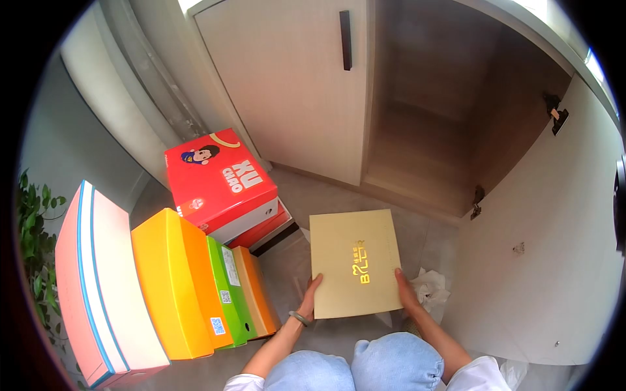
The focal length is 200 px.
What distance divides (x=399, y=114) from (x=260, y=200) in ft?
1.835

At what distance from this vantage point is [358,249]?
1.746 ft

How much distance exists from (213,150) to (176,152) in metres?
0.115

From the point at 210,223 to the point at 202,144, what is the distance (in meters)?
0.263

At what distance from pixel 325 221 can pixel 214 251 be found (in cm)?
32.0

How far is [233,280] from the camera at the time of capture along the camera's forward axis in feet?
1.231

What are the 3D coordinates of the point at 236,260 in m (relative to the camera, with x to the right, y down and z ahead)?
(-0.207, 0.131, 0.434)

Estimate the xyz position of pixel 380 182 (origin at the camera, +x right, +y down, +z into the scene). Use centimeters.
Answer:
(19.0, -7.8, 65.6)

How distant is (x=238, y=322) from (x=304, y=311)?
0.632 ft

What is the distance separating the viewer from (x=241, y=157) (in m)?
0.474

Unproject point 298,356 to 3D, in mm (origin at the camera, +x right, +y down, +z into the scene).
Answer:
(-38, 226, 237)

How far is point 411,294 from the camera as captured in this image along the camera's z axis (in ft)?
1.463

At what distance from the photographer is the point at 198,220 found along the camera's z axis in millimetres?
347

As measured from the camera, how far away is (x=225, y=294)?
31.3 centimetres

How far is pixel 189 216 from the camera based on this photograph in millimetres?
345

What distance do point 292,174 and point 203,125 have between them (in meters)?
0.424

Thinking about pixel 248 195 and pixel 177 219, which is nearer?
pixel 177 219

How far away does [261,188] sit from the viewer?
42.4 centimetres

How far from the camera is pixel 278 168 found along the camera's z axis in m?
0.833
